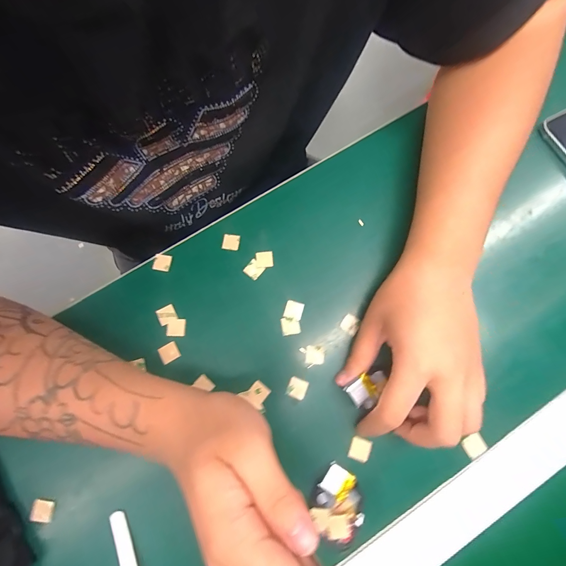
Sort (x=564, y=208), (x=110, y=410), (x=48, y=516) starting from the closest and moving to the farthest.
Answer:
(x=110, y=410) → (x=48, y=516) → (x=564, y=208)

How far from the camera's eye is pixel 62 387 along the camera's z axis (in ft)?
0.670

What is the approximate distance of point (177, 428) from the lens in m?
0.186

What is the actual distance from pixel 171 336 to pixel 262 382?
92 millimetres

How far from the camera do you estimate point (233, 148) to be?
0.871 ft

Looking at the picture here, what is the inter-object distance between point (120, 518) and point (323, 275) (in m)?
0.257

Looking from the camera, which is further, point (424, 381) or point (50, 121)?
point (424, 381)

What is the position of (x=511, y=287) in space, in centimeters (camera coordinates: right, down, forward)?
(21.2, 0.4, 28.6)

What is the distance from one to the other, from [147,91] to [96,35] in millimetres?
42

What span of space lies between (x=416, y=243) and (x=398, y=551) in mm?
234

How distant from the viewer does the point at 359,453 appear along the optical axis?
25.1 centimetres

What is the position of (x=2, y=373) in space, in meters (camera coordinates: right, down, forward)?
(-0.184, 0.059, 0.203)

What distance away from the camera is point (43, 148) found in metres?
0.182

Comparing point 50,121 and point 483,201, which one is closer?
point 50,121

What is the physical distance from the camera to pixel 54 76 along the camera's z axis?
15.9cm

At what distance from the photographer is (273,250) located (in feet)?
0.971

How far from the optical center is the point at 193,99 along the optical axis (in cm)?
20.8

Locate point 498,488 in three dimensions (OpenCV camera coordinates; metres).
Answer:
(0.169, 0.161, 0.240)

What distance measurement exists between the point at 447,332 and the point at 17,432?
0.302 meters

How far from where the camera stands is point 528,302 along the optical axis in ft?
0.925

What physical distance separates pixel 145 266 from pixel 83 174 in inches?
4.15

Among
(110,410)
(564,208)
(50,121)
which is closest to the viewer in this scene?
(50,121)

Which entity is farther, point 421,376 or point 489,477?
point 489,477
